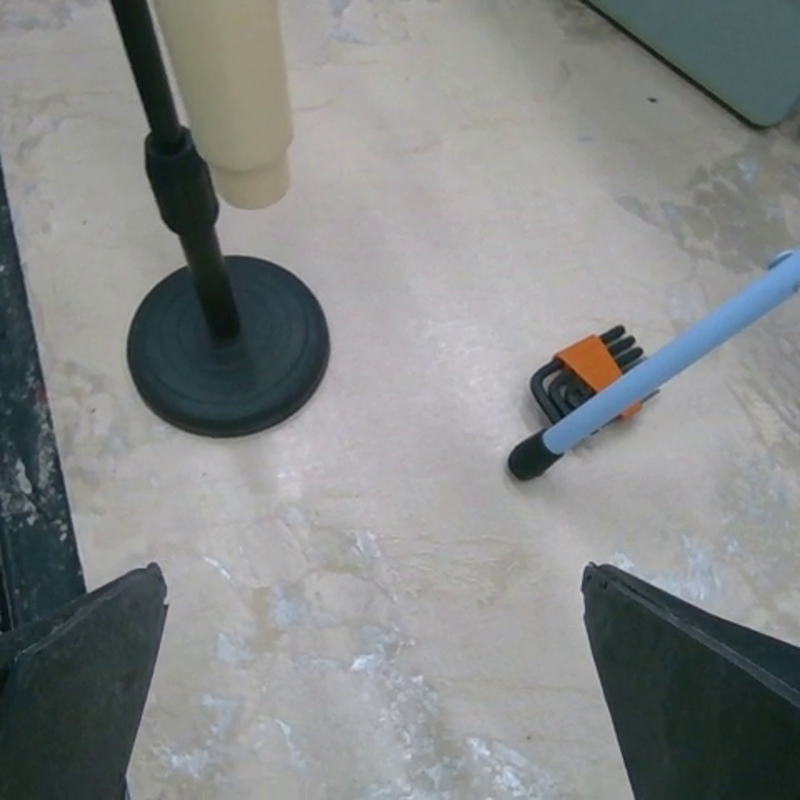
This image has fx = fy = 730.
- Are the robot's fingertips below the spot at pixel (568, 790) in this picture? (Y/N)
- N.
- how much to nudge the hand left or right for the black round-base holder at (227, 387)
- Probably 7.7 centimeters to the left.
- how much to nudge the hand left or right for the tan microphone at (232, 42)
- Probably 3.7 centimeters to the left.
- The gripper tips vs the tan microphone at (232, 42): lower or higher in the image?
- In the image, the gripper tips appear lower than the tan microphone at (232, 42).
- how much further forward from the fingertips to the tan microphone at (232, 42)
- Around 12.8 centimeters forward.
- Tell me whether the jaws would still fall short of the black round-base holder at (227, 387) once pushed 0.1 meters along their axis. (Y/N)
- Y
